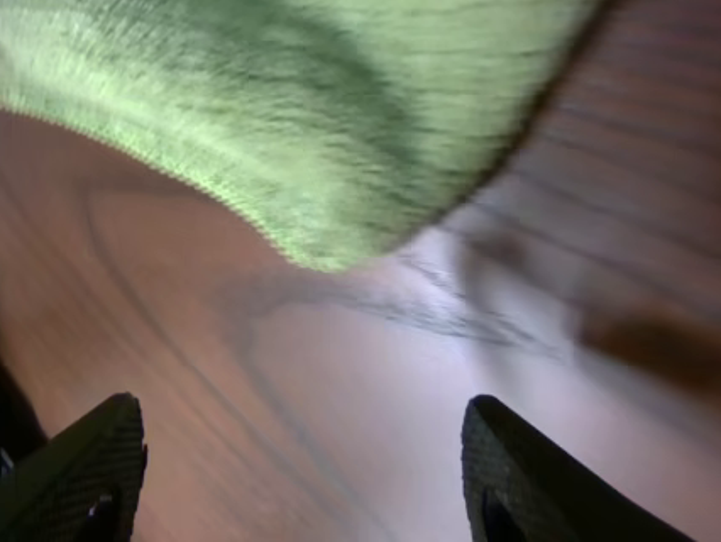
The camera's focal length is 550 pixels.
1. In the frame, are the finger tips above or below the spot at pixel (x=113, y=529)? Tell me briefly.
In the frame, the finger tips are above the spot at pixel (x=113, y=529).
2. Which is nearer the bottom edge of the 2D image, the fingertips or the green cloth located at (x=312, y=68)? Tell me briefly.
The fingertips are nearer the bottom of the 2D image than the green cloth located at (x=312, y=68).
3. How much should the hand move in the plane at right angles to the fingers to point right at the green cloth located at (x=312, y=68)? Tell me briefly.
Shift it 3 millimeters to the right and 55 millimeters up.
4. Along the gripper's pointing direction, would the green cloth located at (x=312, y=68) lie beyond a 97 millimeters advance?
No.
